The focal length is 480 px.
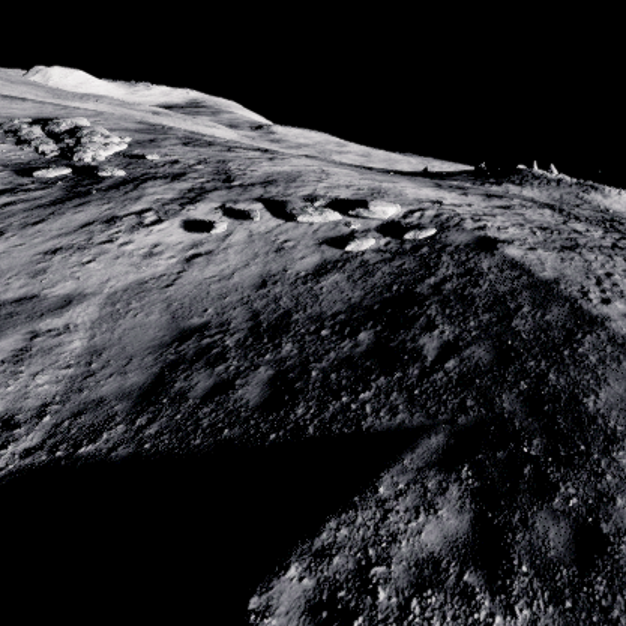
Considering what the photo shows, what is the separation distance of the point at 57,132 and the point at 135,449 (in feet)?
59.9

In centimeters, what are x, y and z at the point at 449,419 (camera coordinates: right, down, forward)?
(219, 167, 759)

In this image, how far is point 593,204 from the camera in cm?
6009

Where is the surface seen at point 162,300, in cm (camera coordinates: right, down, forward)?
(-334, -32, 1122)

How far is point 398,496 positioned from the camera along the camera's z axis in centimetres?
624

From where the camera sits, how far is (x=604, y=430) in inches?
278

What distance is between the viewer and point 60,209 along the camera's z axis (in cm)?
1459

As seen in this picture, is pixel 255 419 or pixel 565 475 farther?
pixel 255 419

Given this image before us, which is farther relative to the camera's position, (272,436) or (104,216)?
(104,216)

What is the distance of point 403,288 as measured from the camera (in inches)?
447

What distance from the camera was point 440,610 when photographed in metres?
5.02

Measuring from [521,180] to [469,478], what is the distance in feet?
246

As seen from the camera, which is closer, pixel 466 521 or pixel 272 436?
pixel 466 521

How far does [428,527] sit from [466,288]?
6653mm

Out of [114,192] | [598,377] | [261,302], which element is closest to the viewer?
[598,377]

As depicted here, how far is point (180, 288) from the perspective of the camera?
11.7 metres

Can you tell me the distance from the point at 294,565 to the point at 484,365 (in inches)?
197

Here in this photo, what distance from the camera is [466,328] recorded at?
980cm

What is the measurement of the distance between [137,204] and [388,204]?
779 cm

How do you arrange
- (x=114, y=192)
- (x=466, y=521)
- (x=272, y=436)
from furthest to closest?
(x=114, y=192) → (x=272, y=436) → (x=466, y=521)

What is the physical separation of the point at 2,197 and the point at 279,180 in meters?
8.97

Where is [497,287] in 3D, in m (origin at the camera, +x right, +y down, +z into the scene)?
(4.49, -0.64, 11.24)

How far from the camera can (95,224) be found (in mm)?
13864
